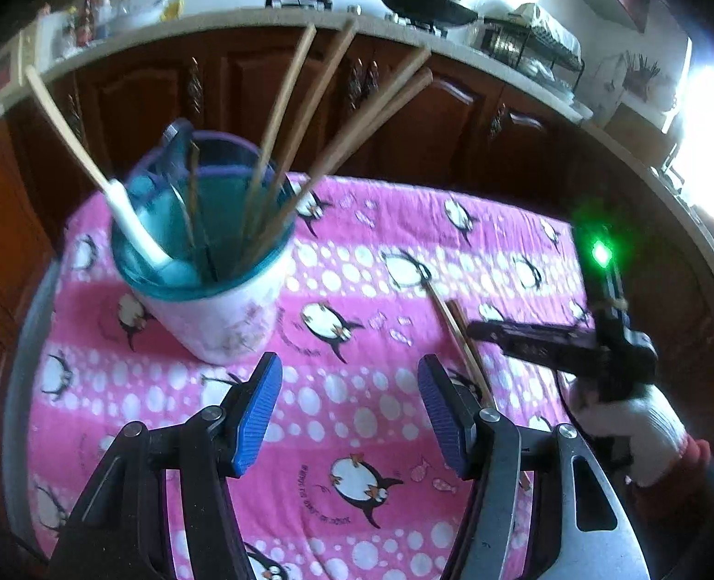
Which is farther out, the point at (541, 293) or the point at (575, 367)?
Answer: point at (541, 293)
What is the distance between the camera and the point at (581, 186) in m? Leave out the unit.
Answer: 0.741
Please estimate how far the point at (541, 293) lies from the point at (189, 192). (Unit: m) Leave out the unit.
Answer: 0.427
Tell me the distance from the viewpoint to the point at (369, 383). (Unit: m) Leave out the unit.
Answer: 0.224
